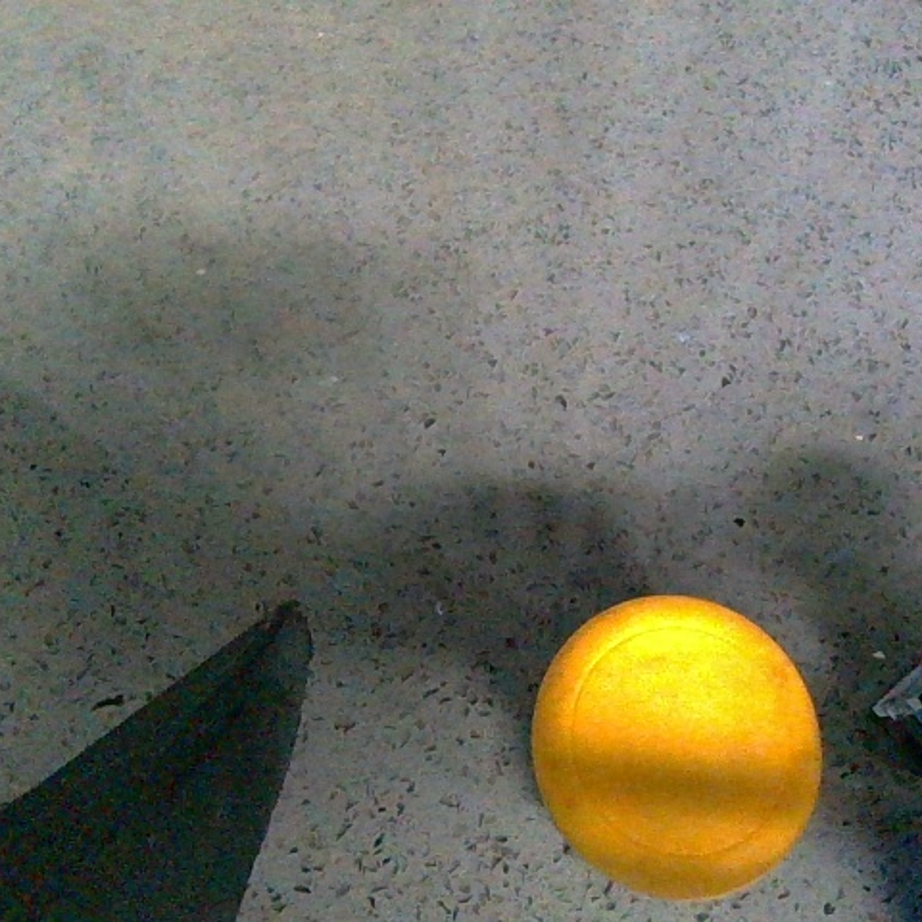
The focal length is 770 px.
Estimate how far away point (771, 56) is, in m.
0.267
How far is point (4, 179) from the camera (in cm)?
24.5
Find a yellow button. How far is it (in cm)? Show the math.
Pixel: (673, 730)
Edge pixels: (533, 747), (819, 747)
Apparent size = 819 − 533 = 286 px
True size ≈ 3.7 cm
Depth = focal length × true size / apparent size = 770 × 3.7 / 286 = 10.0 cm
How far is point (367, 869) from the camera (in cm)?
15.8
